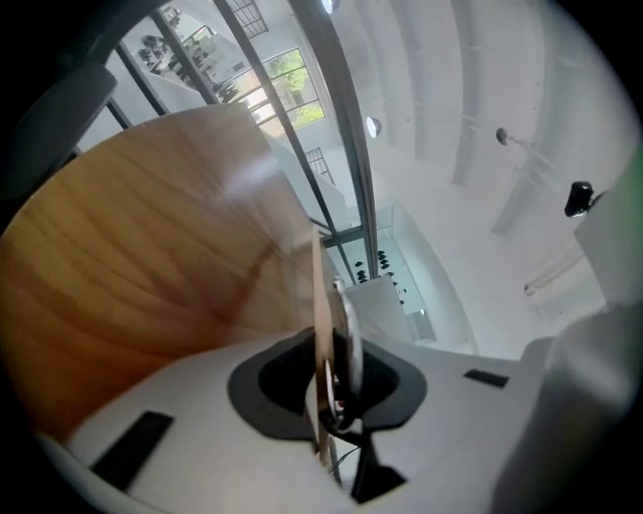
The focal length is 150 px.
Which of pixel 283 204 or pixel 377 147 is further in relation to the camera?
pixel 377 147

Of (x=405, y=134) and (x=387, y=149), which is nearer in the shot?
(x=405, y=134)

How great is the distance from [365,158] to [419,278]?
3.909 m

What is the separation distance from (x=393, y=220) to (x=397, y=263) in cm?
130.5

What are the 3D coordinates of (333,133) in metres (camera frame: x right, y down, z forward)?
(0.521, -5.583, 5.894)

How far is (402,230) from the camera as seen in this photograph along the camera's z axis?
12.543 ft

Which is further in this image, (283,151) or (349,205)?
(349,205)

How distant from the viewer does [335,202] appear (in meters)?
2.452

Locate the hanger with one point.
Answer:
[317, 292]

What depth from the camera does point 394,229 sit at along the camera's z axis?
4400 mm

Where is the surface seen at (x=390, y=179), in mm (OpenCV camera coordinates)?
(1759, -1907, 3457)

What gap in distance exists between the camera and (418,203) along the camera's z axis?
9.036 feet

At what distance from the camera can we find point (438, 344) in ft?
8.948

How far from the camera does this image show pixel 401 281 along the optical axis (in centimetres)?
388.8

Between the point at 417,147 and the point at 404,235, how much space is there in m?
2.484

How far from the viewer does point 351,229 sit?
0.876 m

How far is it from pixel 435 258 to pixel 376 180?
2.725 m

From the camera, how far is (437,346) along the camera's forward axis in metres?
2.693
